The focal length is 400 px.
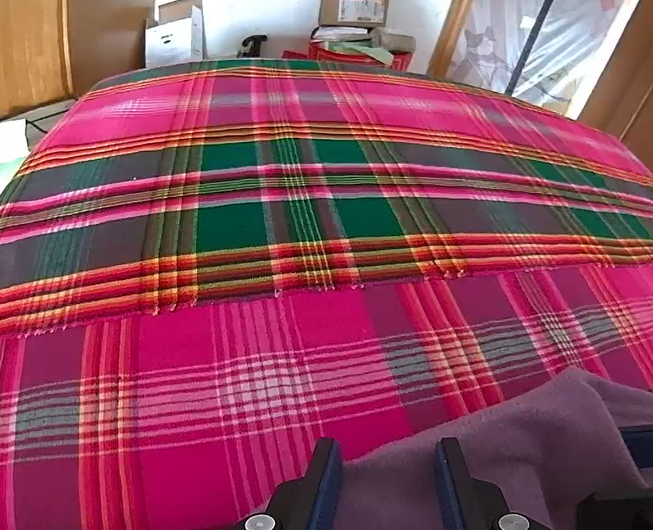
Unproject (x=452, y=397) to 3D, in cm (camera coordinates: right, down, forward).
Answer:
(5.3, 5.6, 15.5)

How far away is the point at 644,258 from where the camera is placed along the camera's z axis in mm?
262

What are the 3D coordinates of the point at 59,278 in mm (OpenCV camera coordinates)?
(-143, -1, 178)

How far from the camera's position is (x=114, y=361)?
0.495 ft

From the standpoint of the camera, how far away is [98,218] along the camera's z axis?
0.210 m

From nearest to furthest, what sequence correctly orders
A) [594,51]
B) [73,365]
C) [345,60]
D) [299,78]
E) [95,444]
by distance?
[95,444] < [73,365] < [299,78] < [345,60] < [594,51]

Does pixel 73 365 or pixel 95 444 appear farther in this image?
pixel 73 365

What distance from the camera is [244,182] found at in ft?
0.795

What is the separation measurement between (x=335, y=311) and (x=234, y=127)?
0.188 m

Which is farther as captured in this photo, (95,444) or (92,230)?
(92,230)

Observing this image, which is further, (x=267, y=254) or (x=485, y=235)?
(x=485, y=235)

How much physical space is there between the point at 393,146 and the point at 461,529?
0.276 metres

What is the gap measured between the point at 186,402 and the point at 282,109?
0.855 ft

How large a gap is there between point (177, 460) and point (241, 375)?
4.3 cm

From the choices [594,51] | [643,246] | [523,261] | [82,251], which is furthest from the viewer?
[594,51]

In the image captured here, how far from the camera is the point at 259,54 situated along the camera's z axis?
1.202m

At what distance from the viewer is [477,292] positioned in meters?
0.201

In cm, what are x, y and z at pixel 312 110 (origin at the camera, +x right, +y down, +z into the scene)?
(-1.6, -13.5, 32.9)

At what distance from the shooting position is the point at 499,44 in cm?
132.8

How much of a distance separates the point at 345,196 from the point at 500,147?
19.1 centimetres

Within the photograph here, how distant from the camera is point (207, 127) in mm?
291

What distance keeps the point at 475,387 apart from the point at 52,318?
0.674ft

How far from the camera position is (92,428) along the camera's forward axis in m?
0.129
